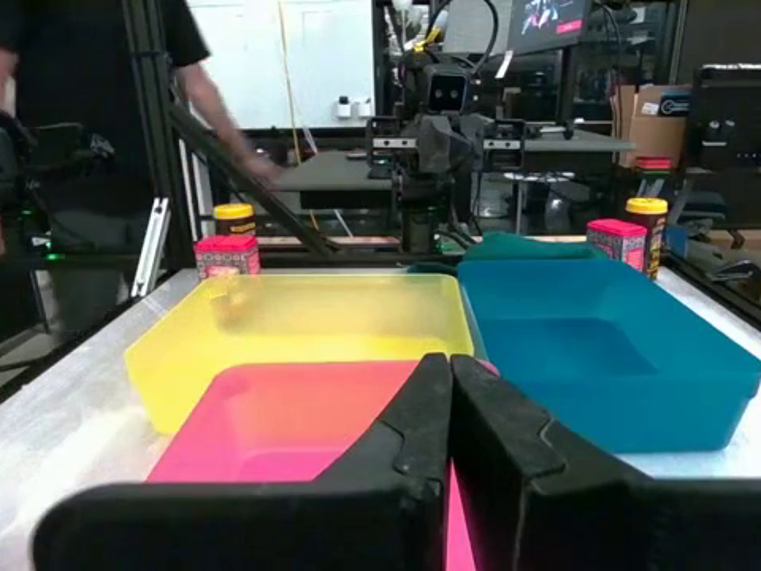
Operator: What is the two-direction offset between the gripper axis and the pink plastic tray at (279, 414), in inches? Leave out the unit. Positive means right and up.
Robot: -3.8, -6.2
